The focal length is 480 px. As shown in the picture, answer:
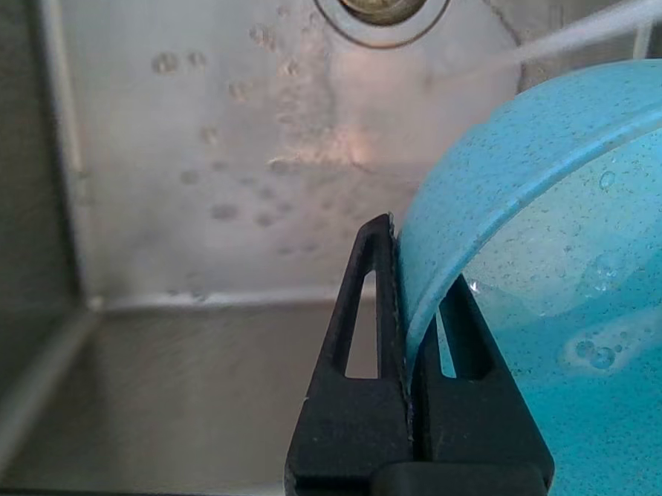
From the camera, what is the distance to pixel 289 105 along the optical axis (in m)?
0.39

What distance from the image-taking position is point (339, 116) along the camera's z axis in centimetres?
39.5

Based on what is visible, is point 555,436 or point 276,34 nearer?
point 555,436

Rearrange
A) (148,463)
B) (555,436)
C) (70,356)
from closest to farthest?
(555,436)
(148,463)
(70,356)

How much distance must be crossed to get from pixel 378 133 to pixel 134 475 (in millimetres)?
297

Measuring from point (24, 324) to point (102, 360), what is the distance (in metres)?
0.05

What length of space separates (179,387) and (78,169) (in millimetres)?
187

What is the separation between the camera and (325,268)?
420 mm

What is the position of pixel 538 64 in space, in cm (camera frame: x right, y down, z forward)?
(17.6, -15.6, 40.7)

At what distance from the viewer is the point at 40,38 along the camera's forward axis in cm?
34.9

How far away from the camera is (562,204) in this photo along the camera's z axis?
15.3cm

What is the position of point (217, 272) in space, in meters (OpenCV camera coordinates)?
(-0.095, 0.021, 0.405)

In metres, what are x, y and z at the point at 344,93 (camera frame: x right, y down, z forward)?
(0.010, -0.124, 0.392)

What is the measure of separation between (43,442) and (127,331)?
113 millimetres

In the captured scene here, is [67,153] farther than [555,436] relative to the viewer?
Yes

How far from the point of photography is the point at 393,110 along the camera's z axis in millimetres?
399

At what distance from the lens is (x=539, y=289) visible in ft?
0.56

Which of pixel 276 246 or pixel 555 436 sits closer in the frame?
pixel 555 436

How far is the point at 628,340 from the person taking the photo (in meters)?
0.17

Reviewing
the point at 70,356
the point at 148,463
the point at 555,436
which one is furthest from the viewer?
the point at 70,356

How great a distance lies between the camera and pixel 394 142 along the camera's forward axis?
1.329 feet

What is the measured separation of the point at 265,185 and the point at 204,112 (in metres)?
0.07
